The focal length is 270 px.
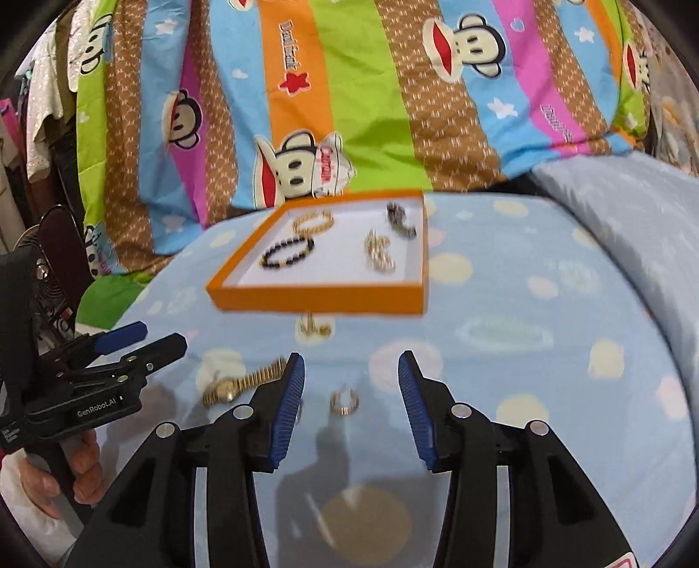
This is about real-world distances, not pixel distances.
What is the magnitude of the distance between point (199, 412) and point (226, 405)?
2.6 cm

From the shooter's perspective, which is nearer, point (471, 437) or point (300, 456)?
point (471, 437)

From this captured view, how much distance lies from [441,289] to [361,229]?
147 mm

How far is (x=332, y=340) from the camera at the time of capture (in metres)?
0.204

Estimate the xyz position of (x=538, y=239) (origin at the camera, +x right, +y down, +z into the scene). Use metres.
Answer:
(0.207, -0.060, 0.244)

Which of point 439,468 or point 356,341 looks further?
point 356,341

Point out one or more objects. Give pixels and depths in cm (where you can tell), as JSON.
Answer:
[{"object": "gold ring", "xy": [344, 402]}, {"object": "gold watch", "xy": [245, 385], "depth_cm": 18.5}, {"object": "pale blue pillow", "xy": [634, 210]}]

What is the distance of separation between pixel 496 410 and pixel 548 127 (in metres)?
0.562

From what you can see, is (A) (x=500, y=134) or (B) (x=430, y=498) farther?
(A) (x=500, y=134)

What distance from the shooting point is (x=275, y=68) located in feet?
1.389

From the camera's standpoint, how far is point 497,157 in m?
0.356

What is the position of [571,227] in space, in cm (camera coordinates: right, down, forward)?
(27.6, -8.3, 24.9)

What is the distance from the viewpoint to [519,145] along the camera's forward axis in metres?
0.355

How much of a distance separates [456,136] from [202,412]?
55.1 centimetres

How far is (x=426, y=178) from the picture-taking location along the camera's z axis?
447 millimetres

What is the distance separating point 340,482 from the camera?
122 mm

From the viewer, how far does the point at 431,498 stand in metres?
0.105

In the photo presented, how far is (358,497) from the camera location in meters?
0.113
